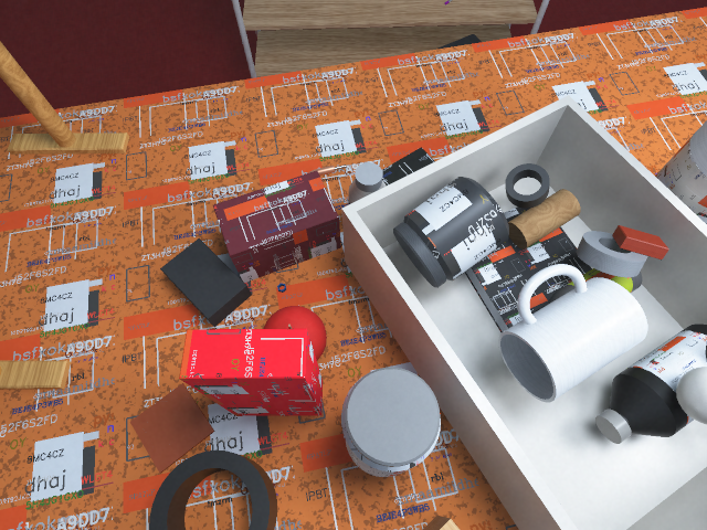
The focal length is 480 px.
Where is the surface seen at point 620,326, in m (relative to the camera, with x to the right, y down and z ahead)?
(0.228, 0.052, 0.405)

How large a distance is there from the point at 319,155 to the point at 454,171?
0.705 ft

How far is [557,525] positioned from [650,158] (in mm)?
519

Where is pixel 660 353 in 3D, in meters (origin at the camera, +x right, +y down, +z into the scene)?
(0.309, 0.090, 0.479)

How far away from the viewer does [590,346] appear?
39.7 centimetres

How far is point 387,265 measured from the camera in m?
0.452

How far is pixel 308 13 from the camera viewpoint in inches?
53.69

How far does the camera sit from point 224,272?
0.550 metres

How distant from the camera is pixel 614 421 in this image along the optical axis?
0.454 meters

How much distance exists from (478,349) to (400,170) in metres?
0.244

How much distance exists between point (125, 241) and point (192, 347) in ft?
1.032

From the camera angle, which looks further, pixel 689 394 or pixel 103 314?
pixel 103 314

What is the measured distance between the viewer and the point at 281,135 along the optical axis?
2.219ft

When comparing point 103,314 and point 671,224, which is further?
point 103,314

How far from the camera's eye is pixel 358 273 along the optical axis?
553 millimetres

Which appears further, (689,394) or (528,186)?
(528,186)

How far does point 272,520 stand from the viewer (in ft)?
1.450

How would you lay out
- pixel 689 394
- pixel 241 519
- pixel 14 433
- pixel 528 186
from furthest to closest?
pixel 528 186
pixel 14 433
pixel 241 519
pixel 689 394

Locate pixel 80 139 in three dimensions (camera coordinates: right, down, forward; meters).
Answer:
(-0.380, -0.174, 0.661)

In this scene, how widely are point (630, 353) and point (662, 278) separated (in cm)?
9.3

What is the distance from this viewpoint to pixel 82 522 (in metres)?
0.466

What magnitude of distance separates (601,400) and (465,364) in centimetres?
14.7

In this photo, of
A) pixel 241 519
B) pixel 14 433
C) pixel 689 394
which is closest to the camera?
pixel 689 394
